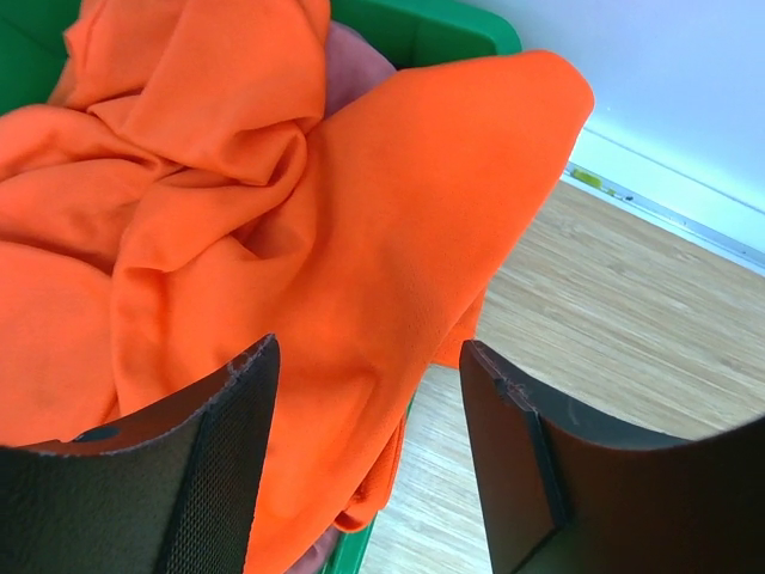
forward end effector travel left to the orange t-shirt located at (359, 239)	60mm.
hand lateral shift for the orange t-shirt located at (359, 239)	6mm left.
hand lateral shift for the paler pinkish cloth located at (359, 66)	6mm left.
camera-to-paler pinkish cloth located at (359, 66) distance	207mm.
